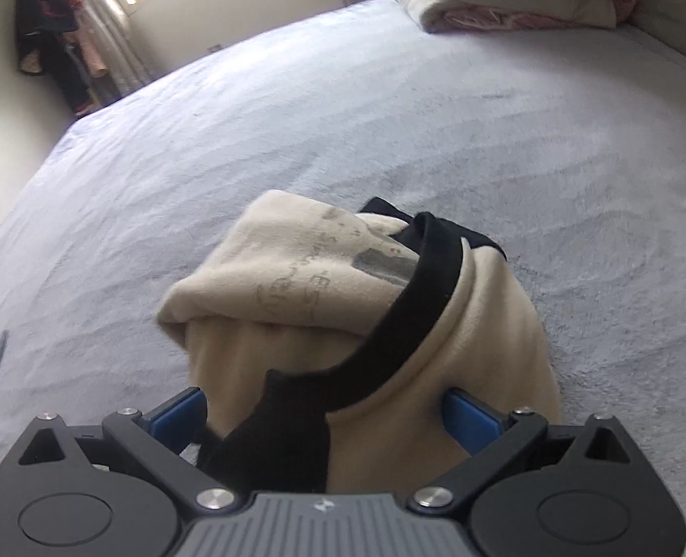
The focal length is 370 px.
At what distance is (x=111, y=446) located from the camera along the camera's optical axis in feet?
0.227

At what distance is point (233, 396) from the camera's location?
160 millimetres

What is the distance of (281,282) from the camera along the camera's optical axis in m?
0.163

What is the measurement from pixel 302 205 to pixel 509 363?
0.141 meters

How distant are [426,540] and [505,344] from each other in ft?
0.394

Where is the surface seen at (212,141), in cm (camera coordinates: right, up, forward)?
(-20.2, 21.8, 53.0)

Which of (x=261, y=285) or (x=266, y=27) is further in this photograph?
(x=266, y=27)

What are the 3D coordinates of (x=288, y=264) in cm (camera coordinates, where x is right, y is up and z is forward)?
(-2.5, 0.7, 17.1)

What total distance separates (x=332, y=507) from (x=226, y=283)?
13.2 cm

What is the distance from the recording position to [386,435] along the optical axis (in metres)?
0.135

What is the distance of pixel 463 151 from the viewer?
0.333m

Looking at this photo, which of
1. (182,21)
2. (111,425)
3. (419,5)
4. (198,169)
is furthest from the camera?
(182,21)

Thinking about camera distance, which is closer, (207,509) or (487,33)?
(207,509)

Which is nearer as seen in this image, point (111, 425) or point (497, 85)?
point (111, 425)

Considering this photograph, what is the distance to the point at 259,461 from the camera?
120 mm

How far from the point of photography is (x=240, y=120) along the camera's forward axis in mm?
552

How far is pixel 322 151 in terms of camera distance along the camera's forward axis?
0.405 meters

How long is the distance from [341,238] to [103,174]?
720 millimetres

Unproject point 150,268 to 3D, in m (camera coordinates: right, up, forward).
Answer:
(-0.205, 0.013, 0.357)

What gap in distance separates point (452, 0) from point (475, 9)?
4.8 centimetres

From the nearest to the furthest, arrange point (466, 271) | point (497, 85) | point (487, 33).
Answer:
point (466, 271)
point (497, 85)
point (487, 33)

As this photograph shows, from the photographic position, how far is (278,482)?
0.391 feet

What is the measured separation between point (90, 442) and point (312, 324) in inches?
4.14
